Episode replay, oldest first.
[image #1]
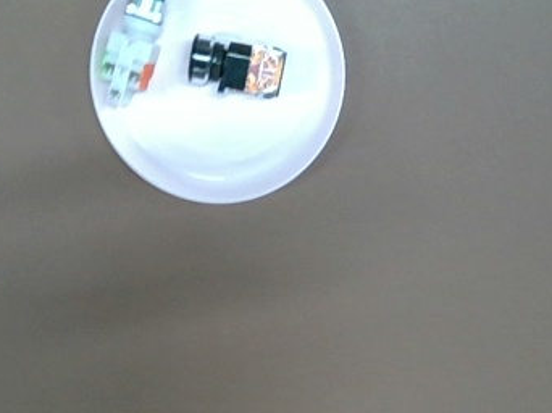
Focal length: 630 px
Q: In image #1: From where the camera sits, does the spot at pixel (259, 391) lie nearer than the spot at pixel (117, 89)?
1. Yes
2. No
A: 2.
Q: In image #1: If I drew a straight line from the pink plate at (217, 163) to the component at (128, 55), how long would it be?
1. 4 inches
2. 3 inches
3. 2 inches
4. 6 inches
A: 1.
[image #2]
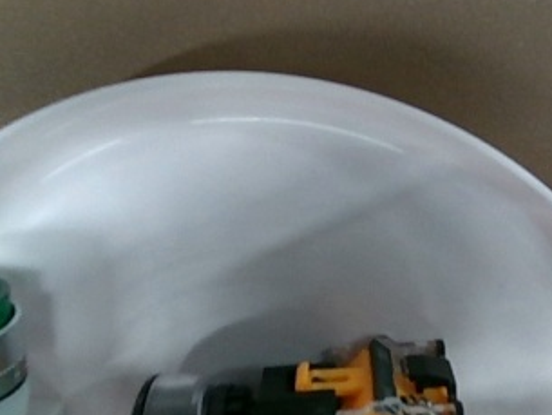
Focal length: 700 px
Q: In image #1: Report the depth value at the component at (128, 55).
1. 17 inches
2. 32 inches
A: 1.
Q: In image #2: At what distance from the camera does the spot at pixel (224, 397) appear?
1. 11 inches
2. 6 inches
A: 2.
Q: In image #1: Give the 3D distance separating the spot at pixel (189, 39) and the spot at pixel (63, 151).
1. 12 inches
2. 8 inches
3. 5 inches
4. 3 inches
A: 3.
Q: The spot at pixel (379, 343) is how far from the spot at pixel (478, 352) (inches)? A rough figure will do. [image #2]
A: 1 inch.
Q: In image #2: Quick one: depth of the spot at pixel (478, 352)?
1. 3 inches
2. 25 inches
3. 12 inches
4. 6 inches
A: 4.
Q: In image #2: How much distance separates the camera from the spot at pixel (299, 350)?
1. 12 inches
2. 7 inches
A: 2.
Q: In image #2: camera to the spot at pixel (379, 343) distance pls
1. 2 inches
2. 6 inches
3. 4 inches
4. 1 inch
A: 2.
